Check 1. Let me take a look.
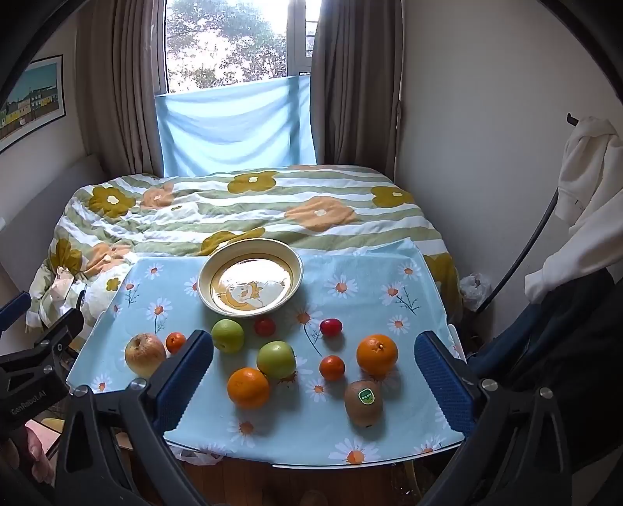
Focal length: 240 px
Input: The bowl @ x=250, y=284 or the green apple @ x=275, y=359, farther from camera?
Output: The bowl is the more distant one.
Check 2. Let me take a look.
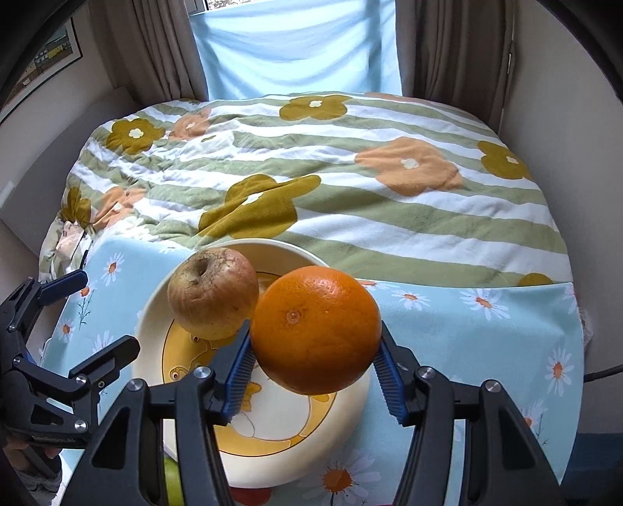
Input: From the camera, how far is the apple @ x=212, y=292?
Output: Approximately 0.143 metres.
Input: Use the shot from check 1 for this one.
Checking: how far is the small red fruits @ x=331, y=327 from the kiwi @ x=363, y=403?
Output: About 0.131 metres apart.
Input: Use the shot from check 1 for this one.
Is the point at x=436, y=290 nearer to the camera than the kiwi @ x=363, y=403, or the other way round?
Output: the kiwi @ x=363, y=403
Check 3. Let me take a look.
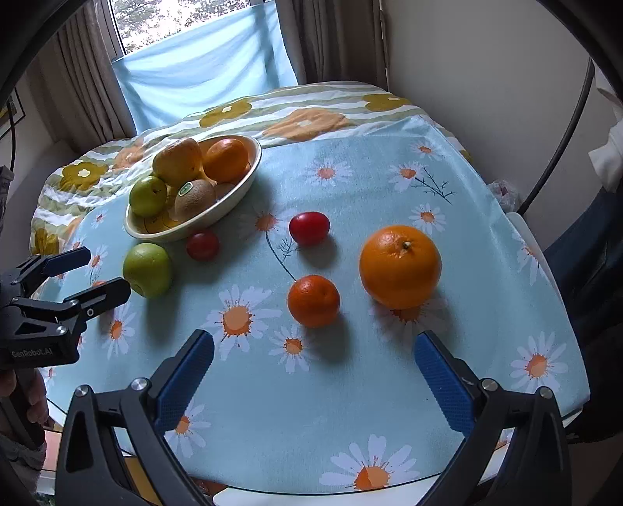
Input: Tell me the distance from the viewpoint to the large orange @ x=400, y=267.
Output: The large orange @ x=400, y=267 sits about 0.140 metres away.
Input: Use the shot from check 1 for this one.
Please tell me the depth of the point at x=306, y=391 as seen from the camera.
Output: I'd say 0.302 metres.
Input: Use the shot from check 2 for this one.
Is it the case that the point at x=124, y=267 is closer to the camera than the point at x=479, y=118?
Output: Yes.
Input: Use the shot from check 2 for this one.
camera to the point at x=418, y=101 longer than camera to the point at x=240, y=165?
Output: Yes.
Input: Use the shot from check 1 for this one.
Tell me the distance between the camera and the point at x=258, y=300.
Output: It's roughly 0.415 metres from the lens.
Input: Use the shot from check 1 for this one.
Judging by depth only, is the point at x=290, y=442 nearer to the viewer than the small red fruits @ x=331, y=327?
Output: Yes.
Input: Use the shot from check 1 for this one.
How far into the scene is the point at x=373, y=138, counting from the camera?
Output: I'd estimate 1.383 metres.
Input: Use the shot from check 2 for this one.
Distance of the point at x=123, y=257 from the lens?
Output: Somewhere near 0.267 metres.
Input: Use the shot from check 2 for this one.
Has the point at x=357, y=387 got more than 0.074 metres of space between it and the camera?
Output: Yes.
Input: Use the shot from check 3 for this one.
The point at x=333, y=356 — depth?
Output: I'd estimate 0.160 metres.
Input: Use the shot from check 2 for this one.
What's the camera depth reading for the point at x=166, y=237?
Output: Looks like 0.538 metres.
